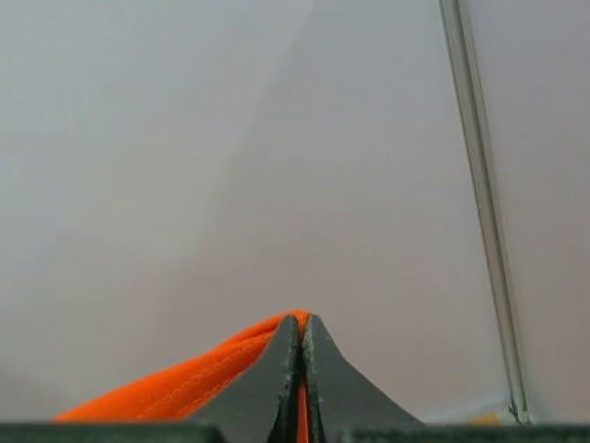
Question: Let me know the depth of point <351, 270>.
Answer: 88.3cm

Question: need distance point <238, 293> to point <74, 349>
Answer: 29.8cm

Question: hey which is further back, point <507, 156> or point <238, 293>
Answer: Point <238, 293>

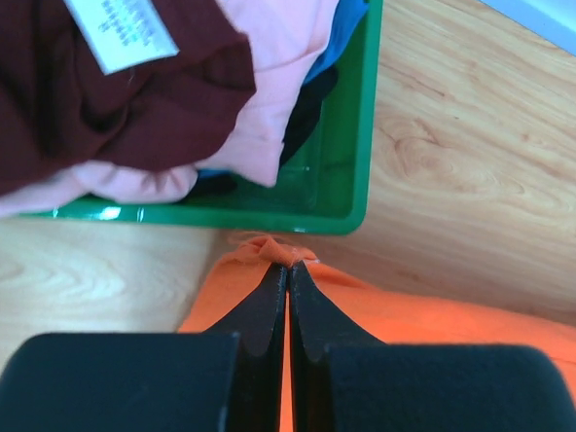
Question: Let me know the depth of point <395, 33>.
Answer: 32.3cm

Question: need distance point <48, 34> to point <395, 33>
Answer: 26.8cm

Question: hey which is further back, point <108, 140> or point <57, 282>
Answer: Point <57, 282>

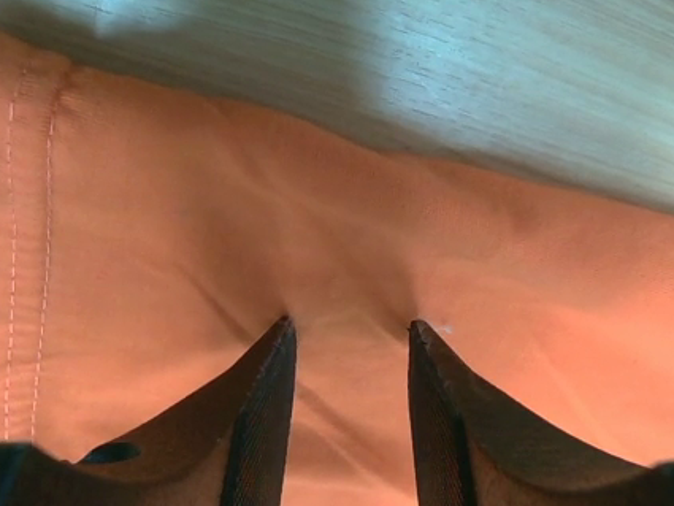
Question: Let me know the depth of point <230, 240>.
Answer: 13.0cm

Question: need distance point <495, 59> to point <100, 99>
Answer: 7.2cm

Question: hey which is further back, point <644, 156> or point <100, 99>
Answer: Point <644, 156>

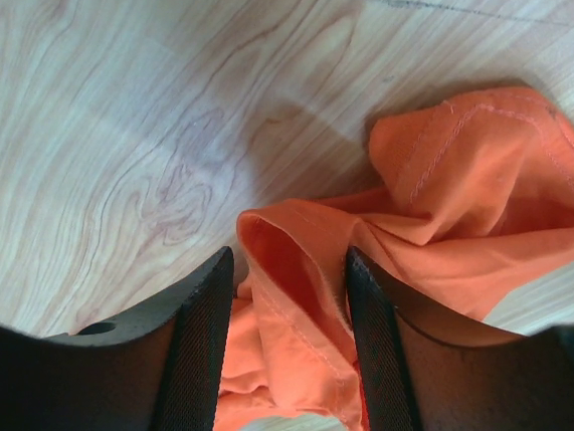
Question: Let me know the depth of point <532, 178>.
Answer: 16.1cm

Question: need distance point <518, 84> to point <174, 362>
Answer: 13.9cm

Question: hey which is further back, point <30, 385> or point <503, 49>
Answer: Point <503, 49>

